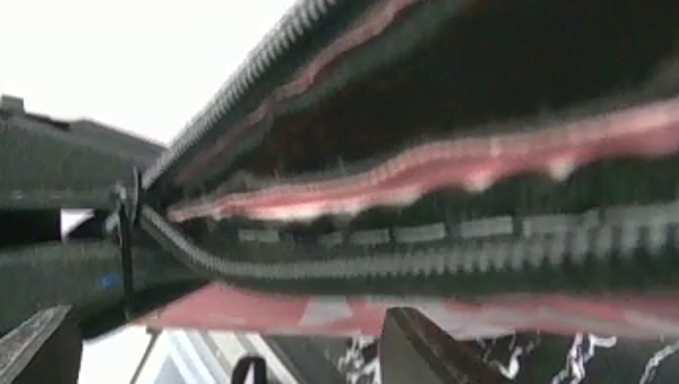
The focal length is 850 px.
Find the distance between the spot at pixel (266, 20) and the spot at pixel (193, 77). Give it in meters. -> 0.085m
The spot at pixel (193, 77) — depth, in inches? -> 30.3in
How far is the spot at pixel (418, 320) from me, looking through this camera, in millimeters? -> 138mm
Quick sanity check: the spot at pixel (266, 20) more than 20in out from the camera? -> yes
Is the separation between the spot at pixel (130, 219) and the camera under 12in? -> yes
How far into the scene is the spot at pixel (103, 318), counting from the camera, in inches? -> 6.9in
